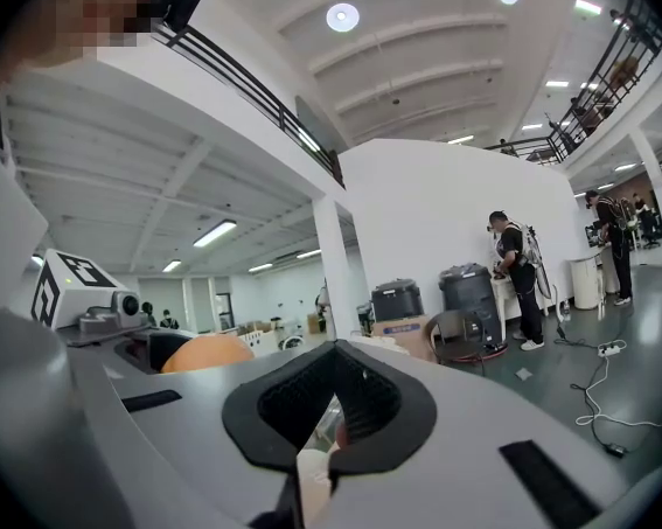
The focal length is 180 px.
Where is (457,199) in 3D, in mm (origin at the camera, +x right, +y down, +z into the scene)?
(1896, -968, 2209)

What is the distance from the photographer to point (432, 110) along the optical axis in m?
4.180

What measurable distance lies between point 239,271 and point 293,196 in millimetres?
4176

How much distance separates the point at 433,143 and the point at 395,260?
2.132 metres

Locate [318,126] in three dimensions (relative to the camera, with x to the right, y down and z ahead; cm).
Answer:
(-33.5, -351.2, 377.1)

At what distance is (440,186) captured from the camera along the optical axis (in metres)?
2.306

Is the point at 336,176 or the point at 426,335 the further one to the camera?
the point at 336,176

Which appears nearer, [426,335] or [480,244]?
[426,335]

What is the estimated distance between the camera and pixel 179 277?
14.499 ft

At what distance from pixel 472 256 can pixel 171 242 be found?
5.259 meters

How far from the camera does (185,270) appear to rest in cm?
449.4

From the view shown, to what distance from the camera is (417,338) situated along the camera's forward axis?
163.3 centimetres

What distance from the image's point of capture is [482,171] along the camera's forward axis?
2.017 m

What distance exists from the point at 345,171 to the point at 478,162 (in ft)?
7.508

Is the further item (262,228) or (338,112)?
(338,112)

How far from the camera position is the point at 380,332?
5.862ft

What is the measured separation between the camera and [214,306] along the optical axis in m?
5.014

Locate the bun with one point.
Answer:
(201, 353)
